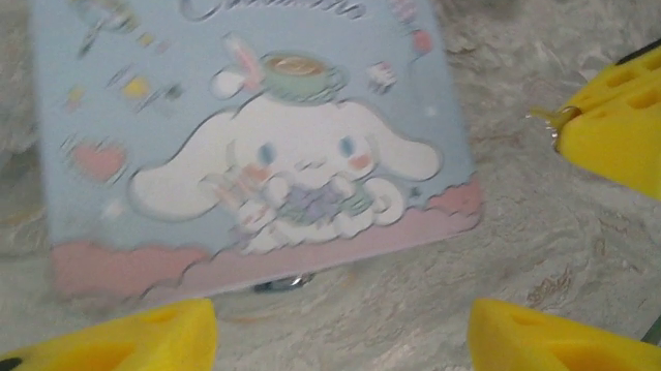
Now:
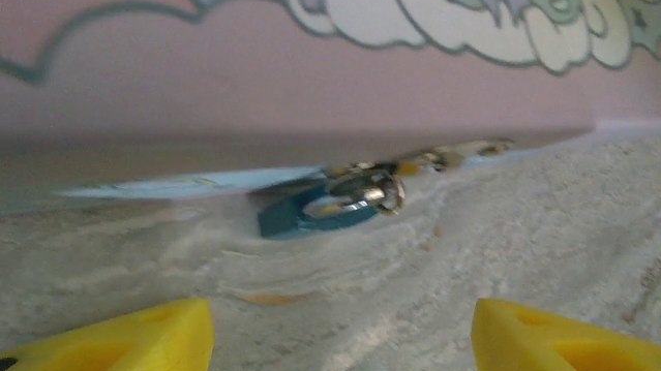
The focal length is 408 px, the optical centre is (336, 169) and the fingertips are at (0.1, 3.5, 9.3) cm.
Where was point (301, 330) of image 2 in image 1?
[264, 335]
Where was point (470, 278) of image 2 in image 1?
[375, 302]
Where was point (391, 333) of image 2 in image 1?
[320, 336]
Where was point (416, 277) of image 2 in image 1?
[336, 304]
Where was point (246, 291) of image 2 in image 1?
[232, 315]
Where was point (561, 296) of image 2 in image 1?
[449, 310]
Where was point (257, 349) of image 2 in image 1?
[239, 346]
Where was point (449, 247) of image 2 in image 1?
[360, 284]
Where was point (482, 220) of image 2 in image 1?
[385, 265]
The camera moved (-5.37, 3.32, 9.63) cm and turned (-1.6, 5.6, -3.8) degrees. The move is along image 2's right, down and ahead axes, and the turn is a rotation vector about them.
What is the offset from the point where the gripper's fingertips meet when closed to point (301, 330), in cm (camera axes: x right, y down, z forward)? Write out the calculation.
Match in image 1: (264, 335)
Lens distortion: small
With the camera's turn undone = (264, 335) rotated by (1.6, -5.6, 3.8) degrees = (212, 319)
Shift in x = 212 - 301 = -89 px
Pixels from centre = 212 - 336 = -124 px
Depth = (focal length · move right - pixels from centre · move ahead) / shift = (408 · (-5.37) - (-124) · 9.63) / (-89) = (-2190.96 - (-1194.12)) / (-89) = -996.84 / (-89) = 11.2 cm
Right of the camera = (x - centre x) · depth / focal length = (301 - 336) · 11.2 / 408 = -1.0 cm
Down from the camera = (y - centre y) · depth / focal length = (330 - 169) · 11.2 / 408 = 4.4 cm
From the fingertips = (right, down, depth) - fingertips = (-1.0, 4.4, 11.2) - (0.1, 3.5, 9.3) = (-1.1, 0.9, 1.9) cm
Between the fingers? maybe
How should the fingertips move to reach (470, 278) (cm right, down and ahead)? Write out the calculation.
Match in image 1: (375, 302)
Lens distortion: small
With the camera's turn undone = (375, 302) rotated by (1.6, -5.6, 3.8) degrees = (326, 290)
Shift in x = 326 - 470 = -144 px
Pixels from centre = 326 - 336 = -10 px
Depth = (focal length · move right - pixels from centre · move ahead) / shift = (408 · (-5.37) - (-10) · 9.63) / (-144) = (-2190.96 - (-96.3)) / (-144) = -2094.66 / (-144) = 14.5 cm
Right of the camera = (x - centre x) · depth / focal length = (470 - 336) · 14.5 / 408 = 4.8 cm
Down from the camera = (y - centre y) · depth / focal length = (278 - 169) · 14.5 / 408 = 3.9 cm
From the fingertips = (right, down, depth) - fingertips = (4.8, 3.9, 14.5) - (0.1, 3.5, 9.3) = (4.7, 0.4, 5.2) cm
Between the fingers? no
